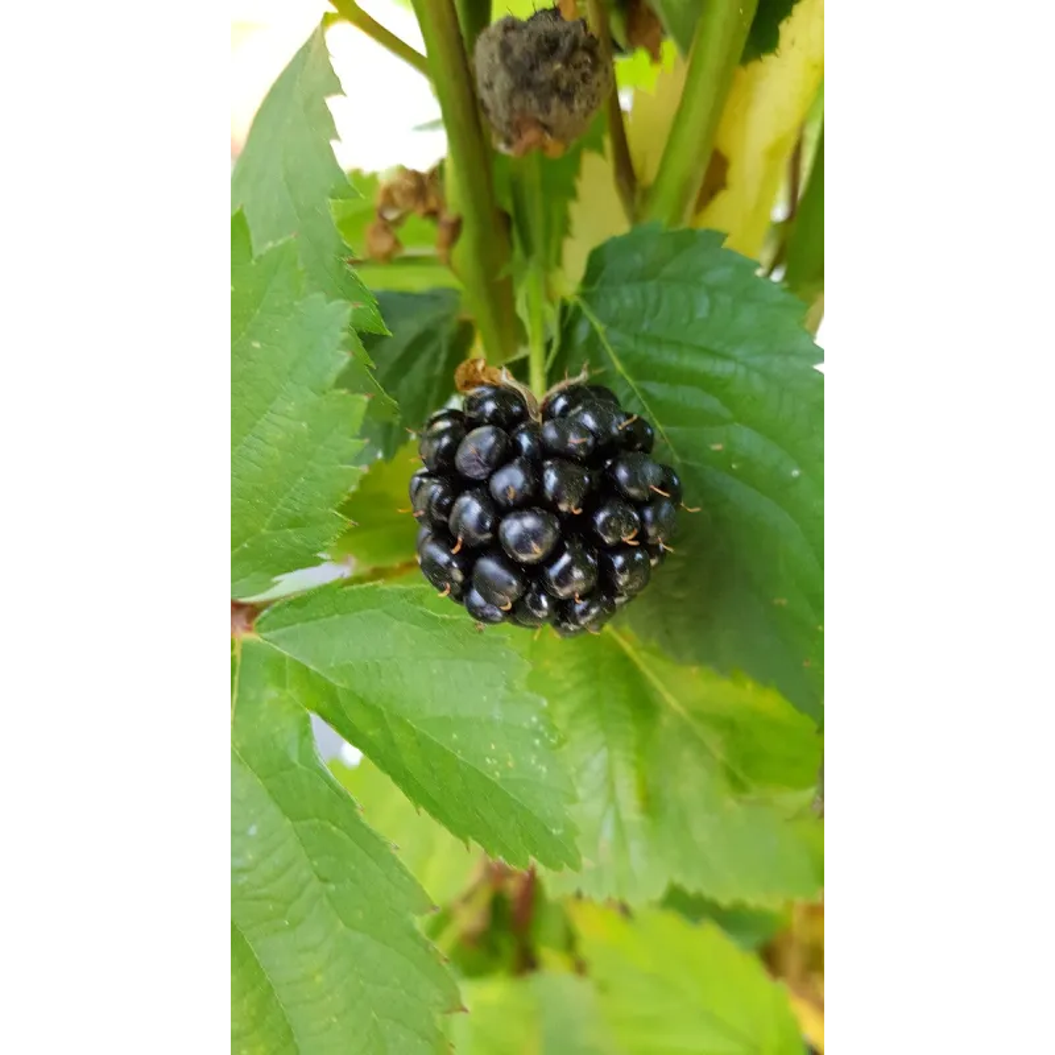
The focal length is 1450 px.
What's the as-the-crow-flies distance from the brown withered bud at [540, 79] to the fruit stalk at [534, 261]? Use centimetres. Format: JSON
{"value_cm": 2.2}
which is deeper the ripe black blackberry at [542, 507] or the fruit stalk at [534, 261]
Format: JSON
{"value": "fruit stalk"}
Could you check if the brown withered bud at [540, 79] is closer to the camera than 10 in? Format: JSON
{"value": true}
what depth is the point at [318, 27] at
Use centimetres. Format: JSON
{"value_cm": 13.3}
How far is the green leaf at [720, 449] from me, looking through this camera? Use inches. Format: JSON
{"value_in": 5.4}
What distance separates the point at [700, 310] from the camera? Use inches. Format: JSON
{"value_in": 5.5}
